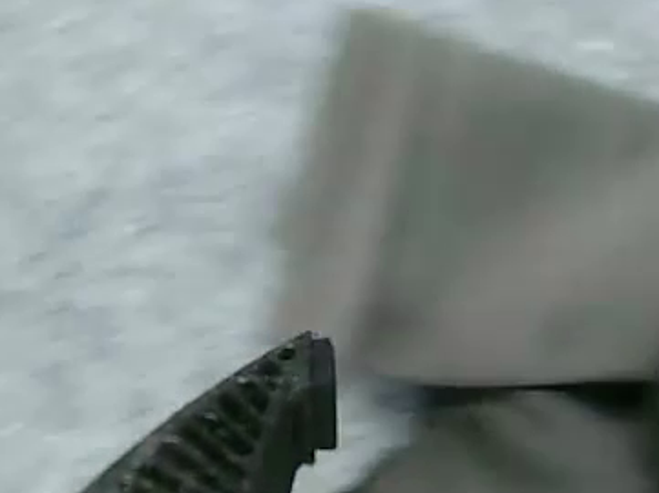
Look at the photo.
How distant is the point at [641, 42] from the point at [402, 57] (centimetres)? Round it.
Somewhere around 5 centimetres.

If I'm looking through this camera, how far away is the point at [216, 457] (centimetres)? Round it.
Its depth is about 10 centimetres.

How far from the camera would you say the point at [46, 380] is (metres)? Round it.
About 0.15 metres.

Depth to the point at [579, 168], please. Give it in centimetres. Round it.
I'd estimate 14 centimetres.

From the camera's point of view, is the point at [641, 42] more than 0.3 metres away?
no

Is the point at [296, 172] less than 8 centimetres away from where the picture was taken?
no

